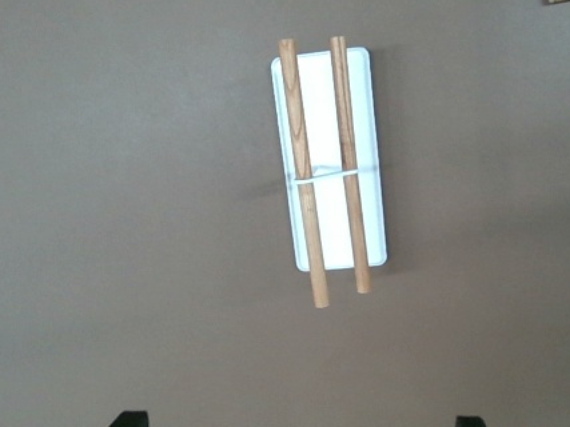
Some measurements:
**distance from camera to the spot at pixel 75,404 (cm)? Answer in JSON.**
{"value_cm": 69.5}

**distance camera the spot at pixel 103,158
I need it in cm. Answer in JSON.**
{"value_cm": 62.4}

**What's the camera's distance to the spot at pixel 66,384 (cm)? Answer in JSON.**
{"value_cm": 69.1}

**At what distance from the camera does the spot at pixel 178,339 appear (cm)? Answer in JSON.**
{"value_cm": 65.4}

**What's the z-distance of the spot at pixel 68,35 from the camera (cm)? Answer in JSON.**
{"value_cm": 60.4}

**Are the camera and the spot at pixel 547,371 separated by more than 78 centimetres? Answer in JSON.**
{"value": false}

